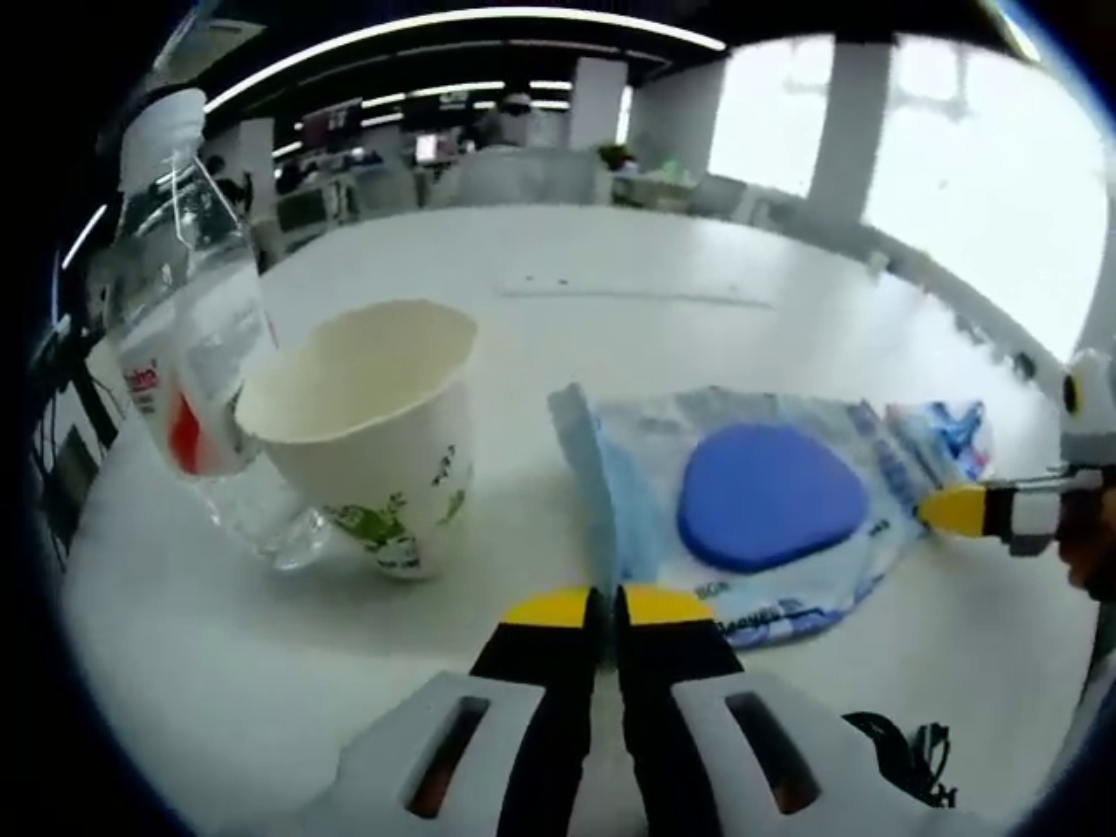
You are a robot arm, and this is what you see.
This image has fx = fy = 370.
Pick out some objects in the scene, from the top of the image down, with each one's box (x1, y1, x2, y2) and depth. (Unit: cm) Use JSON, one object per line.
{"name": "white paper cup", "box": [235, 300, 478, 579], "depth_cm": 7.1}
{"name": "blue plastic object", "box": [678, 425, 868, 574], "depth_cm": 15.0}

